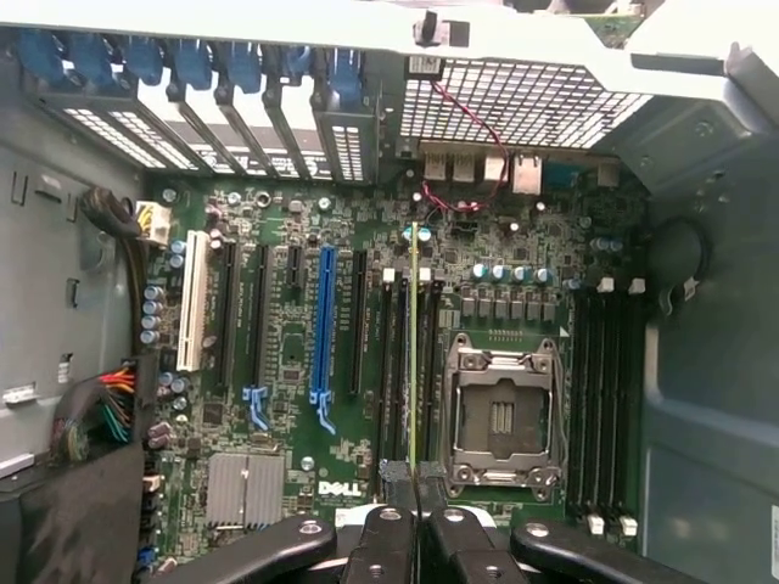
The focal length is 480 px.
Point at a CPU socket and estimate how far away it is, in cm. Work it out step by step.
Pixel: (502, 413)
Opposite edges: (498, 485), (504, 351)
Span in the image = √((504 − 498)² + (485 − 351)²) = 134 px
Physical span ≈ 8.4 cm
Depth = focal length × physical span ÷ span in the image = 480 × 8.4 ÷ 134 = 30.1 cm
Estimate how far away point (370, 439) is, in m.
0.302
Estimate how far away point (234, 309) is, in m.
0.300
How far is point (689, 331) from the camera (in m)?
0.272
